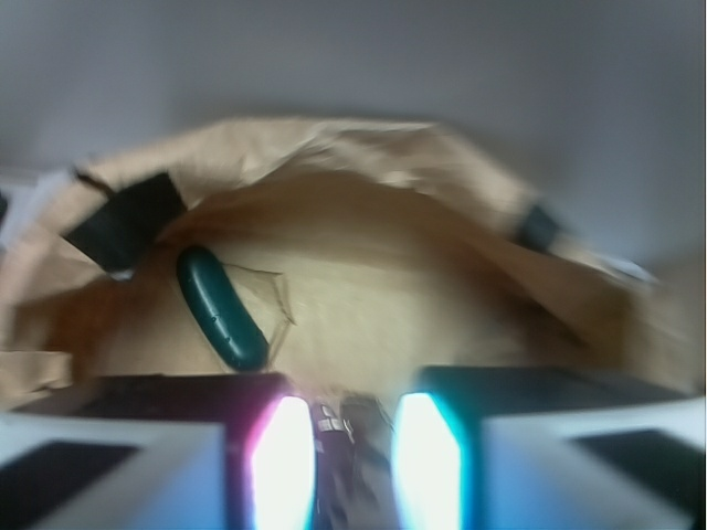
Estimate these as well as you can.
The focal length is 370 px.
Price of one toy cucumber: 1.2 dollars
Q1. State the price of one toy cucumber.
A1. 1.2 dollars

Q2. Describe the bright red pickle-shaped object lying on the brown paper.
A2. The pickle-shaped object is actually dark green, not red.

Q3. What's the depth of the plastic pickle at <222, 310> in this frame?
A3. The camera's distance to the plastic pickle at <222, 310> comes out to 7.3 in.

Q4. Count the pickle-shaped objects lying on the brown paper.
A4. Just one

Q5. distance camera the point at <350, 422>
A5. From where the picture was taken, the point at <350, 422> is about 7.5 in away.

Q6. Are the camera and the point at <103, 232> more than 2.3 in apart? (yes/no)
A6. Yes

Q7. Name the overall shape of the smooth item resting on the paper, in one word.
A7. Oblong

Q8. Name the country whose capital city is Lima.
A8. Lima is the capital of Peru.

